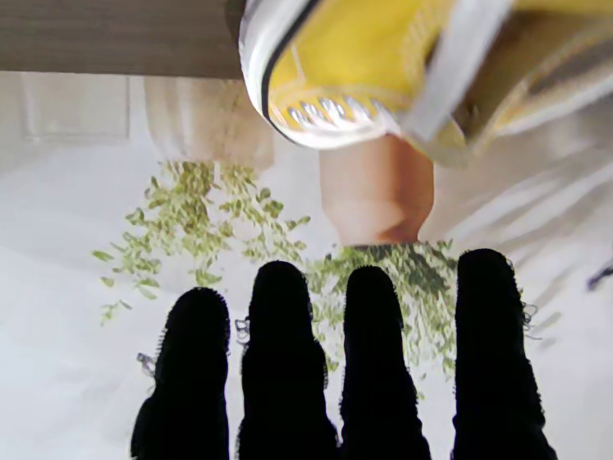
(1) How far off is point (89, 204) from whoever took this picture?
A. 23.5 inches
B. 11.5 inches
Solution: B. 11.5 inches
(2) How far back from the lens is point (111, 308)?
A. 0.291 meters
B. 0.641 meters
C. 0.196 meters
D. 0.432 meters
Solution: A. 0.291 meters
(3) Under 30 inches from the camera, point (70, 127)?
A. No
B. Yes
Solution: B. Yes
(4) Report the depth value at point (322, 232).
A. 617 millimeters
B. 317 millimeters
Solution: B. 317 millimeters
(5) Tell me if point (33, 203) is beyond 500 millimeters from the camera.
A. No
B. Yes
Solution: A. No
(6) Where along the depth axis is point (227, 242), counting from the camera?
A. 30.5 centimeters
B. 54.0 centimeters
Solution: A. 30.5 centimeters
